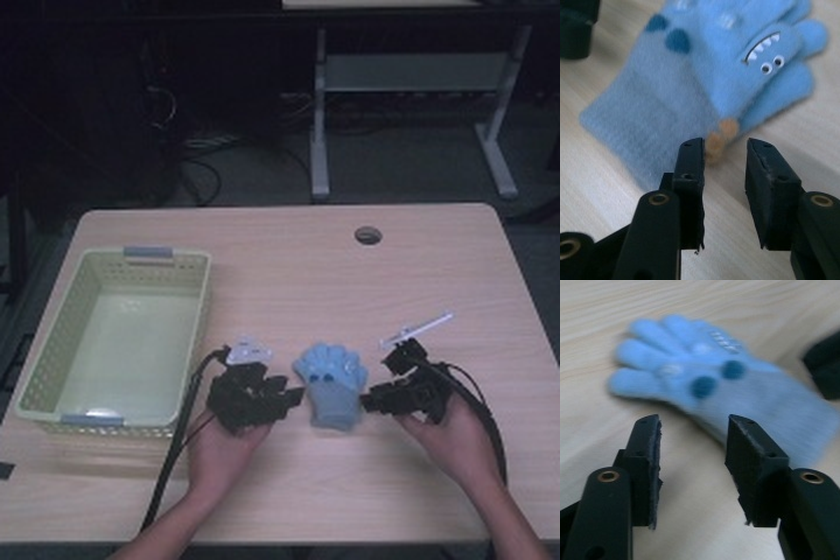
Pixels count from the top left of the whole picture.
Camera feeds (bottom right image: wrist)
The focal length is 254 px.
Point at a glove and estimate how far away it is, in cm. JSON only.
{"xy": [751, 390], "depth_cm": 14.0}
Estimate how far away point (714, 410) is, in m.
0.13
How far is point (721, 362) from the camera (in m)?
0.15
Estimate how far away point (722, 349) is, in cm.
16.6
